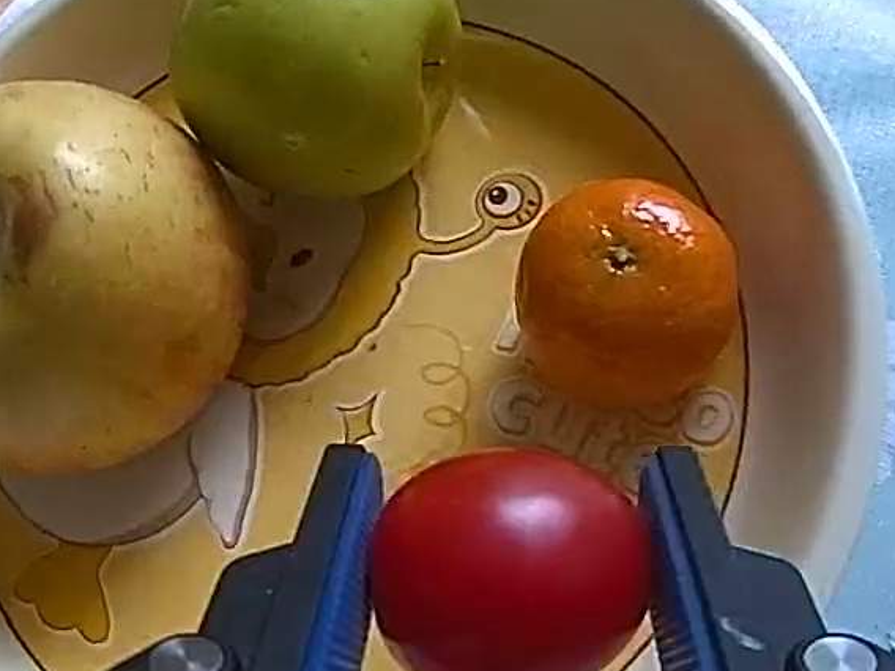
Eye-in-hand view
To reach the yellow apple at pixel x=51, y=270, the small orange at pixel x=627, y=287 would have to move horizontally in the image, toward the left.
The side of the image the yellow apple at pixel x=51, y=270 must move toward to reach the red tomato at pixel x=512, y=569 is the right.
The photo shows the green apple at pixel x=320, y=57, relative to the cream bowl at pixel x=815, y=167, on the left.
Pushing the small orange at pixel x=627, y=287 to the red tomato at pixel x=512, y=569 moves it, in depth from the camera, closer
Pushing the cream bowl at pixel x=815, y=167 to the red tomato at pixel x=512, y=569 moves it, in depth from the camera, closer
The way the small orange at pixel x=627, y=287 must go, vertically in the frame, to land at the red tomato at pixel x=512, y=569 is down.
